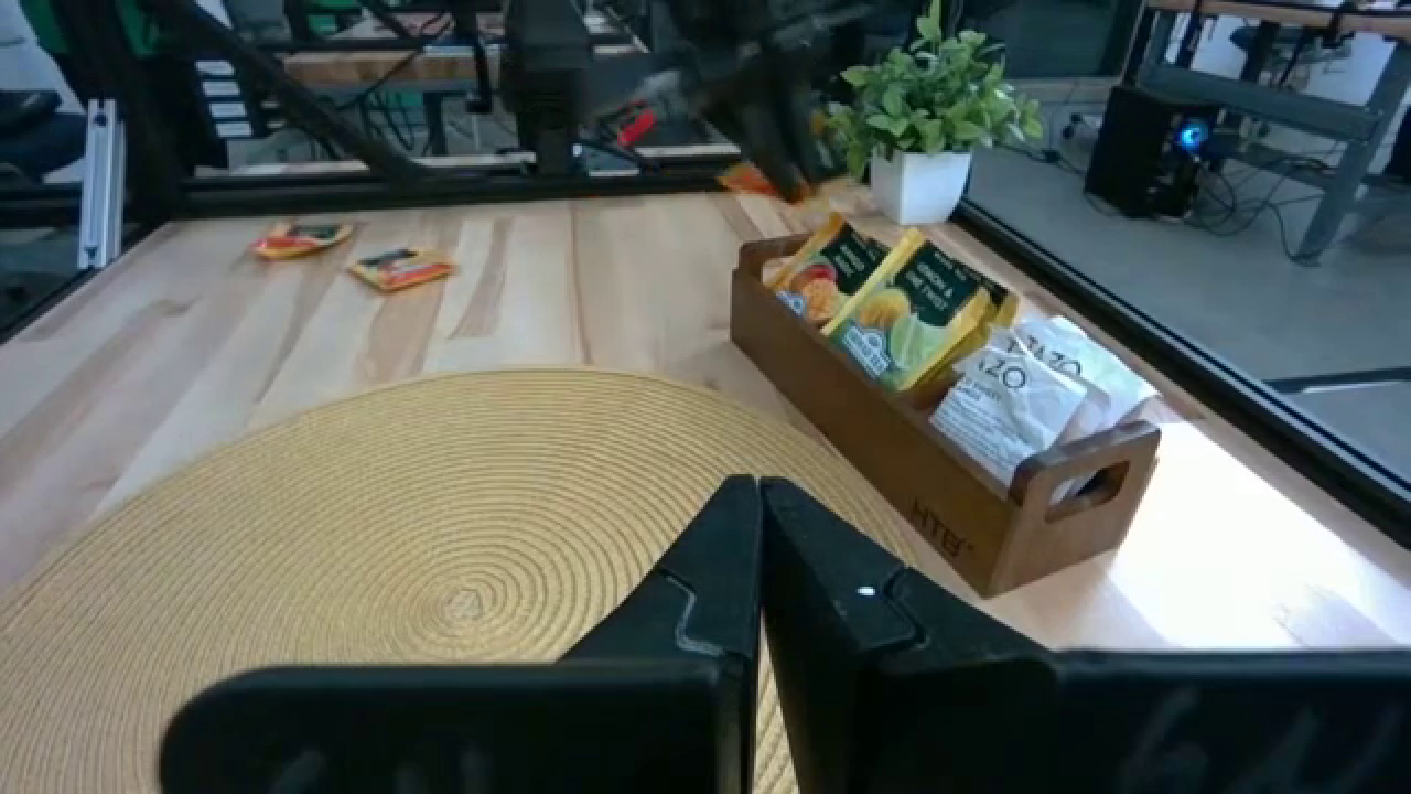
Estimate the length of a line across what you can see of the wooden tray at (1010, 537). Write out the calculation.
Physical size ~ 24.9 cm
Edge pixels: (731, 327), (1120, 539)
Apparent size = sqrt((1120 - 731)**2 + (539 - 327)**2) = 443 px
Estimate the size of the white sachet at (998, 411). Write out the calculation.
Physical size ~ 4.8 cm
Edge pixels: (965, 452), (1039, 362)
Apparent size = sqrt((1039 - 965)**2 + (452 - 362)**2) = 117 px
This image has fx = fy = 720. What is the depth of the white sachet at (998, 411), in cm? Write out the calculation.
Depth = focal length * physical size / apparent size = 720 * 4.8 / 117 = 29.5 cm
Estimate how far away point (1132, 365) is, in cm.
44.6
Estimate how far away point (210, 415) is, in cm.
39.5
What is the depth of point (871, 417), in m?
0.348
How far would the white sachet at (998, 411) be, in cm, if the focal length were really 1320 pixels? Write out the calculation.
Depth = focal length * physical size / apparent size = 1320 * 4.8 / 117 = 54.2 cm
